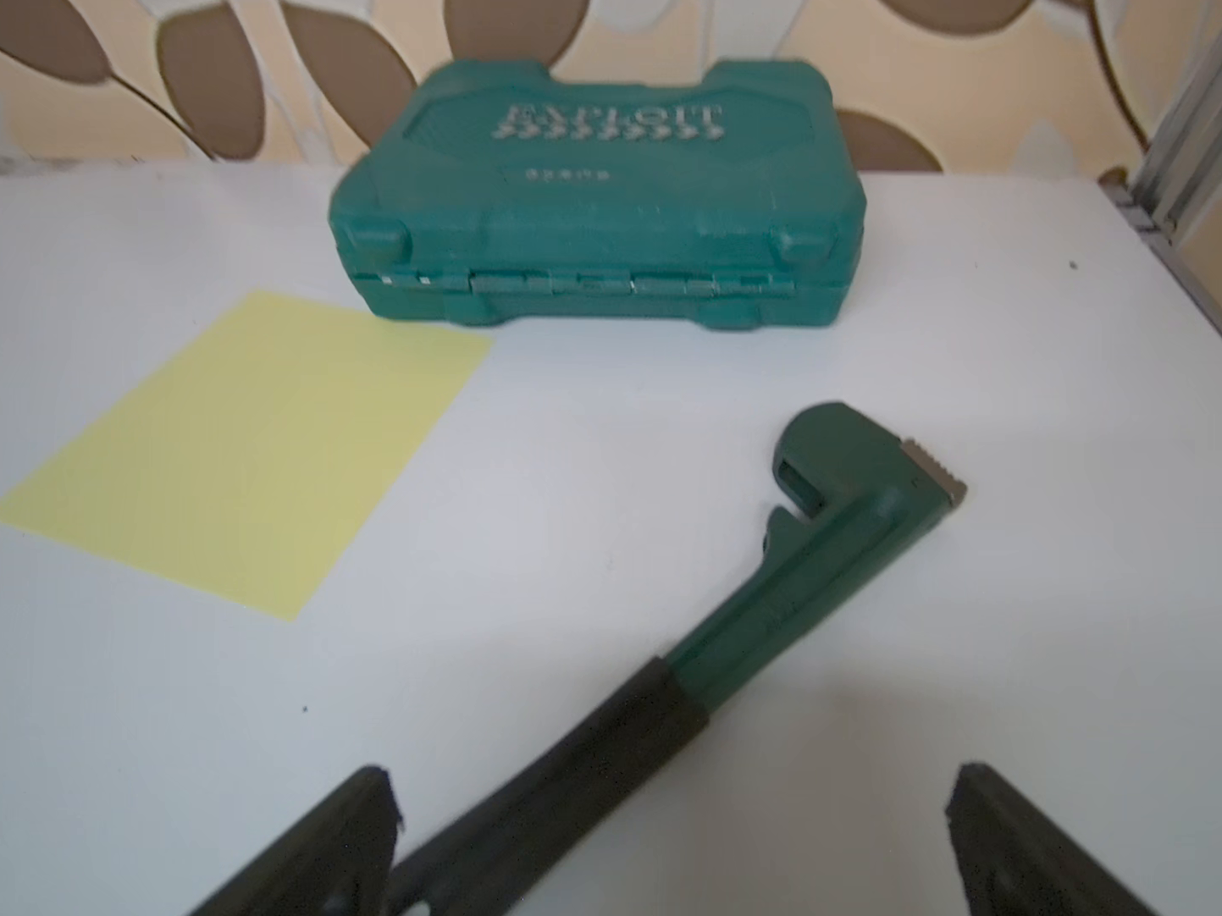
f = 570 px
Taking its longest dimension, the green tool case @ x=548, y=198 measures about 243 mm.
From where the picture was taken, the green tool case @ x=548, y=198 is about 257 mm away.
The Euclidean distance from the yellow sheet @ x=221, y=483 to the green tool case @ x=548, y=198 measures 176 mm.
